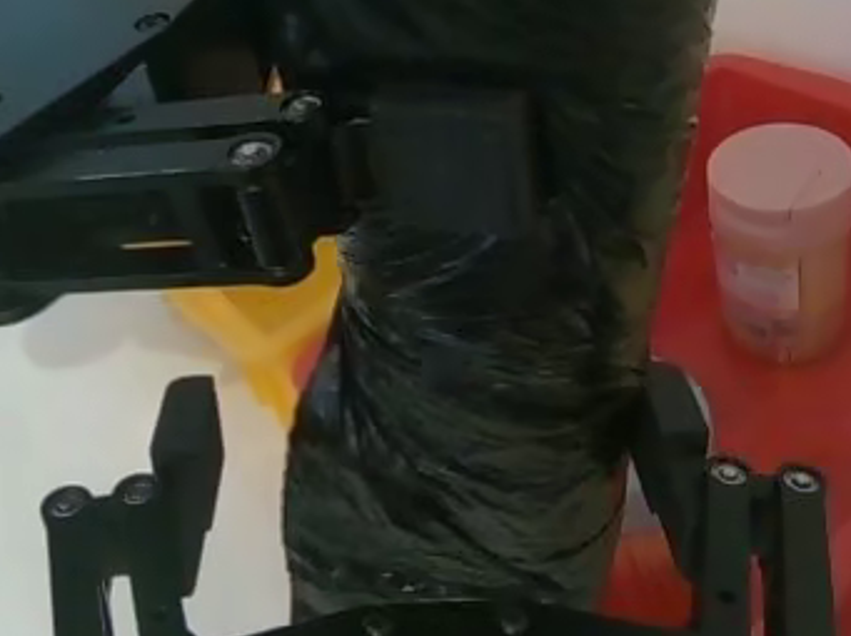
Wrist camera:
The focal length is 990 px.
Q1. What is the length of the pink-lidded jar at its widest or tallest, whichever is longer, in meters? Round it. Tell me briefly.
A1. It comes to about 0.09 m.

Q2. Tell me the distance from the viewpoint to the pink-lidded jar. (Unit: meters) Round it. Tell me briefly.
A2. Close to 0.34 m.

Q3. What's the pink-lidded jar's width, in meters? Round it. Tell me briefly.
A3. About 0.04 m, judging by the image.

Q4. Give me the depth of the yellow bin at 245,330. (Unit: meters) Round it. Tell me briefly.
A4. Somewhere near 0.36 m.

